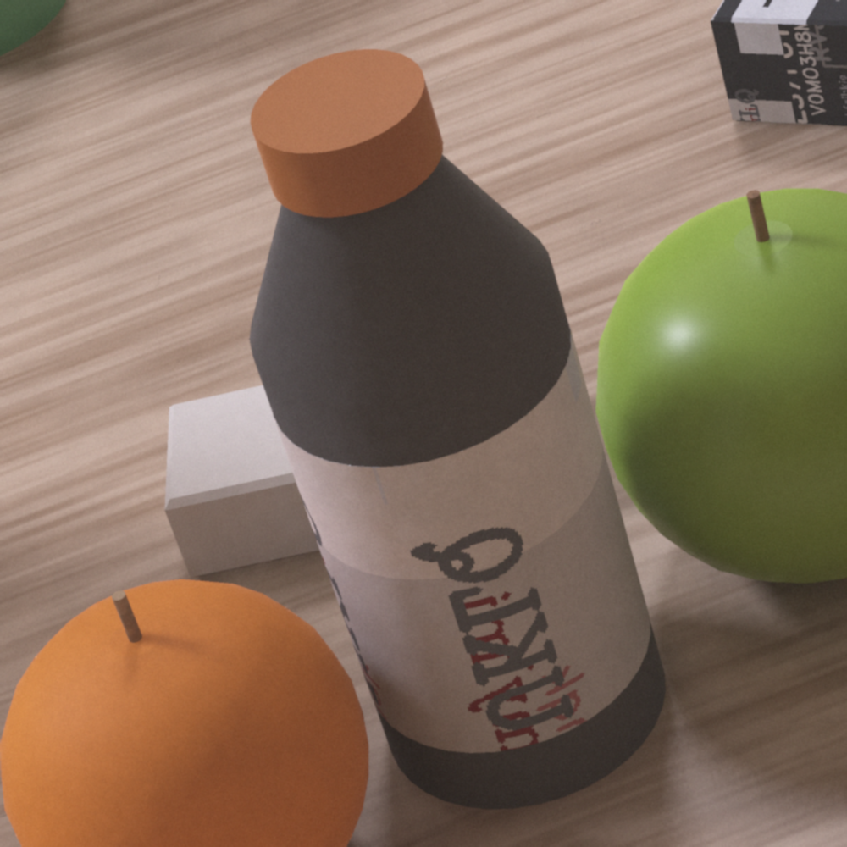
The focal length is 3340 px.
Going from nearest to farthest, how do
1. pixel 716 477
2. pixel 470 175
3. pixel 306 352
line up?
pixel 306 352, pixel 716 477, pixel 470 175

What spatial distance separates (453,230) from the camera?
55.9cm

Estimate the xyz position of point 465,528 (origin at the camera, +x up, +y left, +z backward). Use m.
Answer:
(-0.018, -0.007, -0.577)

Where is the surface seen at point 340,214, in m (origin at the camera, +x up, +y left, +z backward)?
(0.034, 0.014, -0.551)

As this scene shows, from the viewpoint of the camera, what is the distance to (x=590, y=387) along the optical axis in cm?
71.2

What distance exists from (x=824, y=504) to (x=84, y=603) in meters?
0.17

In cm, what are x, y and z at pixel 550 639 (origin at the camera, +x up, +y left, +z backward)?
(-3.9, -2.3, -59.6)

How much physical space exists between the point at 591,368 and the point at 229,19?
200mm

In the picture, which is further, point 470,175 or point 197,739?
point 470,175

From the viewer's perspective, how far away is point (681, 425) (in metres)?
0.61

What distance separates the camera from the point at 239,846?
57.6cm

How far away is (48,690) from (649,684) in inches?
4.48

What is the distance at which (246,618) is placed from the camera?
0.59 metres

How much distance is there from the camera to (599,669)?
0.61 metres

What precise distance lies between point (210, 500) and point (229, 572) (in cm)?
2.0

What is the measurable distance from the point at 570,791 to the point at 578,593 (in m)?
0.04

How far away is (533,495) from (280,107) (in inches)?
3.18

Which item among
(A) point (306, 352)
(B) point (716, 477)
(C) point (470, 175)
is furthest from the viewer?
(C) point (470, 175)

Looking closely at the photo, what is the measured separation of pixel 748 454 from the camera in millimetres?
604

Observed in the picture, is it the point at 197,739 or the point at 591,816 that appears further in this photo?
the point at 591,816

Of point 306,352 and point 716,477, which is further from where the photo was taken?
point 716,477

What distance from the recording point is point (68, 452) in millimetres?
740

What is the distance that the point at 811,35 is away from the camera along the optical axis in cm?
75.0
